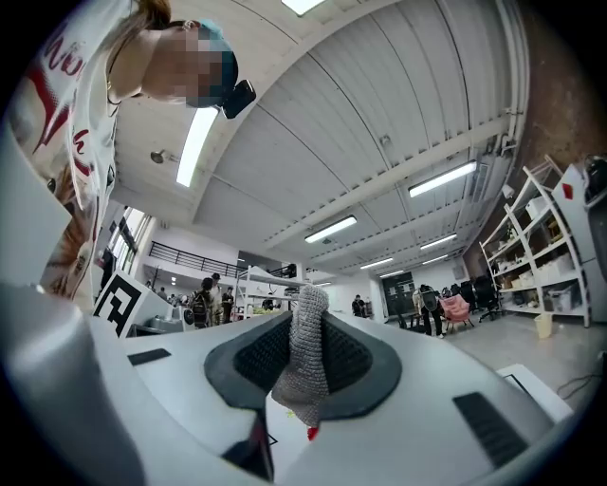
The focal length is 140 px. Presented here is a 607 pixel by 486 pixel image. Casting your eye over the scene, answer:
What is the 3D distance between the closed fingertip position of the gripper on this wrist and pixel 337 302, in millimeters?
5860

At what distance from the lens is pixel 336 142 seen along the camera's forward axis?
1620 mm

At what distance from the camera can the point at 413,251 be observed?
4628mm

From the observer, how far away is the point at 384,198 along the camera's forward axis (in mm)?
2575

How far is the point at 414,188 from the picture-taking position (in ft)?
5.84

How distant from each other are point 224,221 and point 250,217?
2.264ft

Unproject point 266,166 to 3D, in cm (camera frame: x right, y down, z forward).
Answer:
(-57.3, -109.4, 190.1)

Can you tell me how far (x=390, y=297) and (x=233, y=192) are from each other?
6.58m

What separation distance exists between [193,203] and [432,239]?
23.728 feet

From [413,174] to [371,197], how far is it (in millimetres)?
889

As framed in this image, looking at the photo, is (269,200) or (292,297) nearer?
(269,200)

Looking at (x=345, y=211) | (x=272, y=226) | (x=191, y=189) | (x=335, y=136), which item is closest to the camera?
(x=335, y=136)

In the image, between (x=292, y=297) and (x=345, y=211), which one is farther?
(x=292, y=297)

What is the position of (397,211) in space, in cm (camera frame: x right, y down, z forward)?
(209.0, -69.9, 290.9)

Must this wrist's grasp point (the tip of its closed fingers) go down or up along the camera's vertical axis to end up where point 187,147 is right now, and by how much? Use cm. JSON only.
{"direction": "up", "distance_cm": 108.4}

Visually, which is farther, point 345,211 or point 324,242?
point 324,242

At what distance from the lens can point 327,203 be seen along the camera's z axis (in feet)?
8.80

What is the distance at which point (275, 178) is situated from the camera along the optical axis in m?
2.12

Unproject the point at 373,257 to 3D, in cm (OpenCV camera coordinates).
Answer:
(259.3, 62.0, 523.8)

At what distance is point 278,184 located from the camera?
7.312ft

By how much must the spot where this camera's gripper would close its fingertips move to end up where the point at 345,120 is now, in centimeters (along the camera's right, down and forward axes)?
(46.7, -148.0, 124.0)

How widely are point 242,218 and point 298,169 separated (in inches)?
68.11

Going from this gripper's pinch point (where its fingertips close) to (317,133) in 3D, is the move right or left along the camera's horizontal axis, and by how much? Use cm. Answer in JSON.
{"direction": "right", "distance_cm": 14.0}

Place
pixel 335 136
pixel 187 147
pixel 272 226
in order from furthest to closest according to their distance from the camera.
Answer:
pixel 272 226 → pixel 335 136 → pixel 187 147

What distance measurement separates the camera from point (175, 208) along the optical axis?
2424mm

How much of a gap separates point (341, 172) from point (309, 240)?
1626 millimetres

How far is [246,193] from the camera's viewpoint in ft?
7.56
